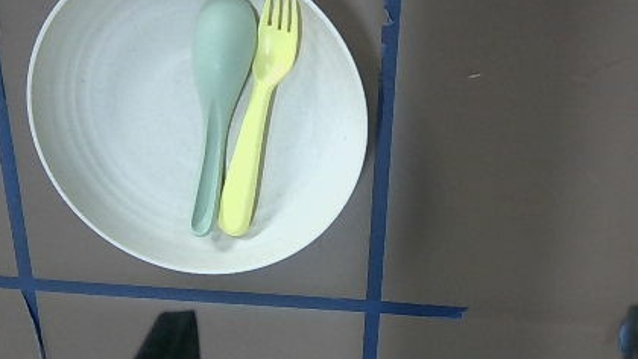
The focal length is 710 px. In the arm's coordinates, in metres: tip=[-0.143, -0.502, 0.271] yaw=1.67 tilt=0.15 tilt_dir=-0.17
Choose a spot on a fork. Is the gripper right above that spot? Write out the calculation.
Fork: at (277, 47)
Where the gripper would land: (407, 57)
Offset right in the picture ≈ -0.074 m
Offset up in the picture ≈ 0.008 m
Picture right, in the arm's axes = (cos(yaw), sin(yaw)) = (cos(1.67), sin(1.67)) = (-0.099, 0.995)
Picture up, in the arm's axes = (-sin(yaw), cos(yaw)) = (-0.995, -0.099)
Move = offset right × picture right + offset up × picture up = -0.074 × (-0.099, 0.995) + 0.008 × (-0.995, -0.099) = (-0.001, -0.074) m
New position = tip + move = (-0.143, -0.502) + (-0.001, -0.074) = (-0.144, -0.576) m
Length of the move = √((-0.001)² + (-0.074)²) = 0.074 m
Lined up (within 0.02 m)? 0.074 ≥ 0.02, so no
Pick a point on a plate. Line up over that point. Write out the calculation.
Plate: at (111, 98)
Where the gripper would land: (407, 57)
Offset right in the picture ≈ -0.178 m
Offset up in the picture ≈ -0.023 m
Picture right, in the arm's axes = (cos(yaw), sin(yaw)) = (cos(1.67), sin(1.67)) = (-0.099, 0.995)
Picture up, in the arm's axes = (-sin(yaw), cos(yaw)) = (-0.995, -0.099)
Move = offset right × picture right + offset up × picture up = -0.178 × (-0.099, 0.995) + (-0.023) × (-0.995, -0.099) = (0.041, -0.175) m
New position = tip + move = (-0.143, -0.502) + (0.041, -0.175) = (-0.102, -0.677) m
Length of the move = √(0.041² + (-0.175)²) = 0.180 m
Lined up before moving (within 0.02 m)? 0.180 ≥ 0.02, so no
